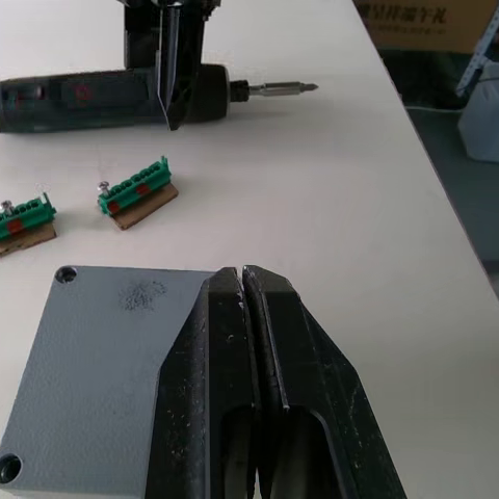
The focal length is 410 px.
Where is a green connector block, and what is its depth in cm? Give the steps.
Pixel: (151, 179)
Opposite edges: (101, 209), (167, 168)
Span in the image = sqrt((167 - 101)^2 + (209 - 168)^2) = 78 px
Actual span ≈ 4.6 cm
Distance = focal length * actual span / span in the image = 410 * 4.6 / 78 = 24.2 cm
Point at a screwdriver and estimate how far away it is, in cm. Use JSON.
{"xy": [79, 101], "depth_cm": 26.4}
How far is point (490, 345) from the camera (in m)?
0.193
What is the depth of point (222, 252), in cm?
23.0
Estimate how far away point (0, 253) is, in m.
0.232
